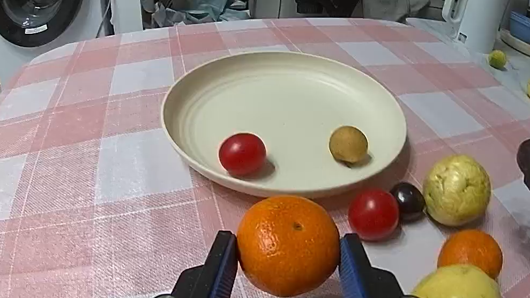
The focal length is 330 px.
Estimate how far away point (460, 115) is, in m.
0.393
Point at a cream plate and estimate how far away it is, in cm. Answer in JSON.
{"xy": [211, 77], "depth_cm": 37.1}
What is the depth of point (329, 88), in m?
0.392
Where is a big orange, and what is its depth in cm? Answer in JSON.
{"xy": [289, 246], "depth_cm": 12.1}
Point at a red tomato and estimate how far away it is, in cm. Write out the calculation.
Position in the image: (241, 154)
Opposite edges: (218, 155), (266, 155)
Size in the image = 266 − 218 = 48 px
True size ≈ 3.9 cm
Depth = focal length × true size ÷ size in the image = 330 × 3.9 ÷ 48 = 26.8 cm
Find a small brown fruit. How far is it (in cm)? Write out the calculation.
Position in the image: (349, 144)
Opposite edges: (347, 126), (349, 166)
Size in the image = √((349 − 347)² + (166 − 126)²) = 40 px
True size ≈ 3.6 cm
Depth = focal length × true size ÷ size in the image = 330 × 3.6 ÷ 40 = 29.7 cm
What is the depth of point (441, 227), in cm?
25.0
